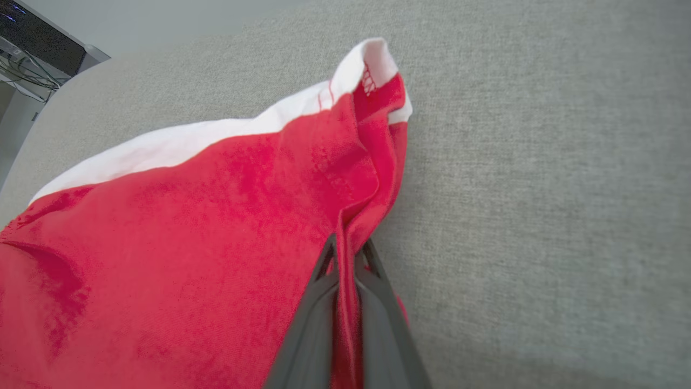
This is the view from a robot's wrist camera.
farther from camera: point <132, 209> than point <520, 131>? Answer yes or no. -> yes
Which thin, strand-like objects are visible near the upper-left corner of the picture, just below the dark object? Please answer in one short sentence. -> They are several thin cables.
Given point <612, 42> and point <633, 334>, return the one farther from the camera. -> point <612, 42>
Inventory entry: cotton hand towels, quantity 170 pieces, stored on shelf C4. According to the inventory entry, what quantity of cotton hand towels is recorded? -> 170 pieces
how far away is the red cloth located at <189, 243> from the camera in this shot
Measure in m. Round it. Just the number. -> 0.14
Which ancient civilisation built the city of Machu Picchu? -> The Inca civilisation
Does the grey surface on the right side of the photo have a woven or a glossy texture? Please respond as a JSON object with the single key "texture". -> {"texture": "woven"}
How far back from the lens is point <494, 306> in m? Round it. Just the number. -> 0.09
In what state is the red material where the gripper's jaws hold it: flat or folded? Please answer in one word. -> Folded
